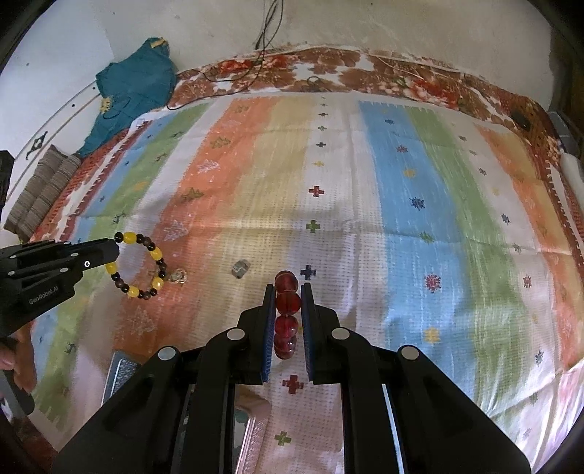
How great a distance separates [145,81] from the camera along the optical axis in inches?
22.85

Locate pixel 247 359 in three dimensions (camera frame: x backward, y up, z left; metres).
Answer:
(-0.070, -0.043, 0.016)

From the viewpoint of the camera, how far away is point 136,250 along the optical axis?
275 millimetres

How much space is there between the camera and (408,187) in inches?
11.36

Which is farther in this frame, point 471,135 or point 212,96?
point 212,96

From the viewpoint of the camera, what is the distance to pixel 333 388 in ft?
0.55

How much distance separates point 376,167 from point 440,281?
19.2cm

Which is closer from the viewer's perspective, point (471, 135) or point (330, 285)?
point (330, 285)

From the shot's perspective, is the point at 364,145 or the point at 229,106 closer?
the point at 364,145

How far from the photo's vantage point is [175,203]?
1.043ft

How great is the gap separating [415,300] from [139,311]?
323 mm

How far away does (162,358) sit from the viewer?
0.06 meters

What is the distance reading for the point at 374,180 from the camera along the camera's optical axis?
0.30m

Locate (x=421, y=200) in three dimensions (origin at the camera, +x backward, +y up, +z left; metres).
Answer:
(-0.274, 0.053, -0.182)

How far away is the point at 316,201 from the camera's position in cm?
28.5

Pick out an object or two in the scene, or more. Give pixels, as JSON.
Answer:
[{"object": "red bead bracelet", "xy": [287, 310]}]

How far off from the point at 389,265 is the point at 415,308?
0.06m

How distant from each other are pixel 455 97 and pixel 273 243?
0.71 m
